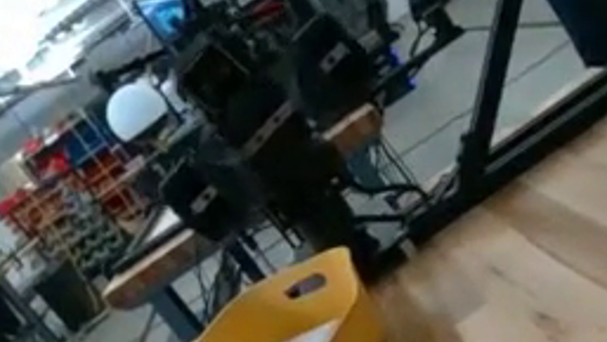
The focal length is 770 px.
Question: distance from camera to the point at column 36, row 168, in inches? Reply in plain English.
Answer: The z-distance from the camera to the point at column 36, row 168 is 197.1 in.

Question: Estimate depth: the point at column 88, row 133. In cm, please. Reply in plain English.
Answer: The z-distance from the camera to the point at column 88, row 133 is 507.4 cm.

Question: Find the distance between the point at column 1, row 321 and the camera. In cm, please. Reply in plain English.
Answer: Along the camera's viewing axis, the point at column 1, row 321 is 502.0 cm out.

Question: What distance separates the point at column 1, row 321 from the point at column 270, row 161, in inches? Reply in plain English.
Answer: The 3D distance between the point at column 1, row 321 and the point at column 270, row 161 comes to 192.2 in.

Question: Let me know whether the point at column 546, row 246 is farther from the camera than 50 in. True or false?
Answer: false

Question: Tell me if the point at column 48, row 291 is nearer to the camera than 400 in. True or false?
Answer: true

